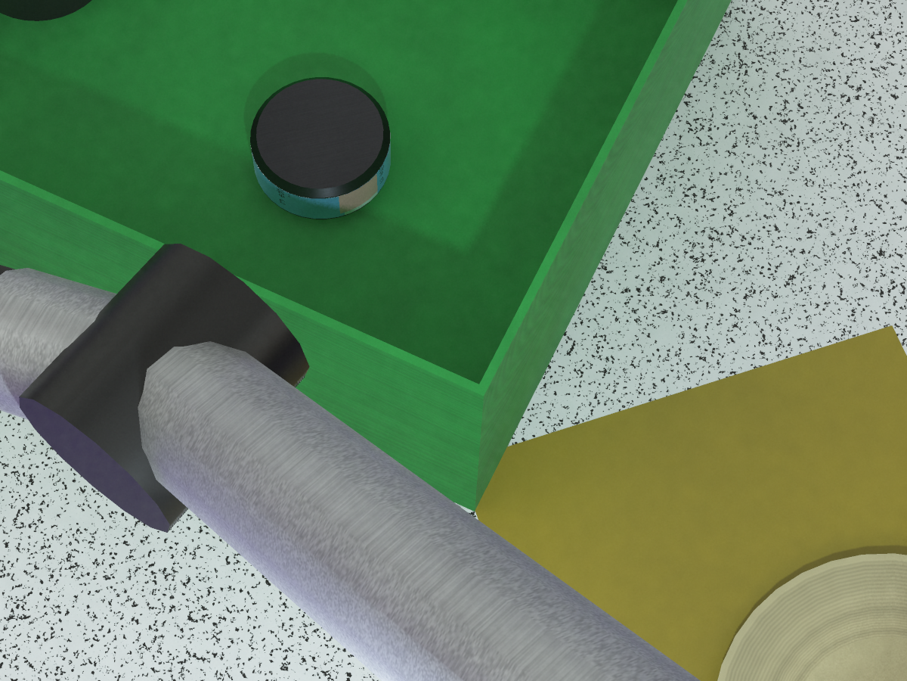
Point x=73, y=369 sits 0.61 m from the camera.
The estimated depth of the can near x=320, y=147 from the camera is 1.12 m.
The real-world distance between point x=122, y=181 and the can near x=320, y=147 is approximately 0.13 m.
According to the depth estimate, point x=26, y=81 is 1.18 m from the camera.
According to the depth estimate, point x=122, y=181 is 1.15 m from the camera.
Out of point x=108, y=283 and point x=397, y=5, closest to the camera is point x=108, y=283.
